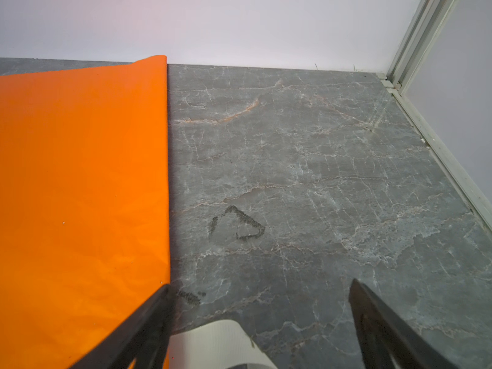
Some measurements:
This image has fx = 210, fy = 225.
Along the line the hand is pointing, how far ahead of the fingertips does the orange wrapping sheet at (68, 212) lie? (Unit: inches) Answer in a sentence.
Counting only the direction the gripper points, the orange wrapping sheet is ahead of the jaw tips by 3.7 inches.
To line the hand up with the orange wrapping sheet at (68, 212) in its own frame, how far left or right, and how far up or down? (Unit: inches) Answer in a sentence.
The alignment correction needed for the orange wrapping sheet at (68, 212) in the gripper's own frame is 6.9 inches left and 0.9 inches down.
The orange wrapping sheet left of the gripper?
Yes.
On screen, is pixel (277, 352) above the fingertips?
No.
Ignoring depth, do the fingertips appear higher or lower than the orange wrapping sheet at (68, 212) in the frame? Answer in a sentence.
In the frame, the fingertips appear lower than the orange wrapping sheet at (68, 212).
